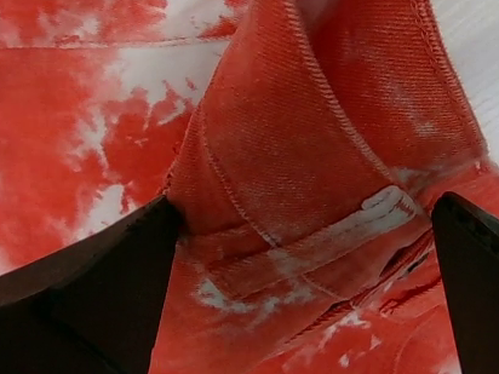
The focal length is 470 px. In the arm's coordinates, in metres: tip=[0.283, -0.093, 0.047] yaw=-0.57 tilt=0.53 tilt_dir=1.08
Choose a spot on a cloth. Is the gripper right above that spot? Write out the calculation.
Cloth: pixel (187, 36)
Spot straight below the gripper: (303, 206)
Offset right in the image ≈ -0.050 m
Offset up in the image ≈ 0.046 m
Image right, in the arm's axes = (cos(yaw), sin(yaw)) = (cos(-0.57), sin(-0.57)) = (0.842, -0.540)
Image up, in the arm's axes = (-sin(yaw), cos(yaw)) = (0.540, 0.842)
Move = offset right × image right + offset up × image up = -0.050 × (0.842, -0.540) + 0.046 × (0.540, 0.842) = (-0.017, 0.066) m
New position = tip + move = (0.283, -0.093) + (-0.017, 0.066) = (0.266, -0.027) m
Length of the move = √((-0.017)² + 0.066²) = 0.068 m
Lined up (within 0.02 m)? 0.068 ≥ 0.02, so no
